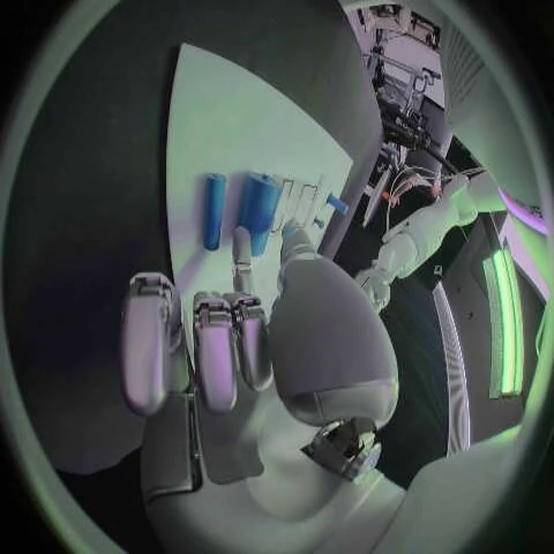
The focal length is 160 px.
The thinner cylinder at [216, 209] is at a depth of eleven centimetres.
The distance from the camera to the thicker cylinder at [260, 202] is twelve centimetres.
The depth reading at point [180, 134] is seven centimetres.
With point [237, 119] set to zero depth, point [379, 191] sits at one hundred fifteen centimetres.
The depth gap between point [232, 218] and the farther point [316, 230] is nineteen centimetres.
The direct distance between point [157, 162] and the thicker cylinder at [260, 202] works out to eight centimetres.
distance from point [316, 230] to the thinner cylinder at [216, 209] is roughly twenty-seven centimetres
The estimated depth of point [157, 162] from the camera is seven centimetres.
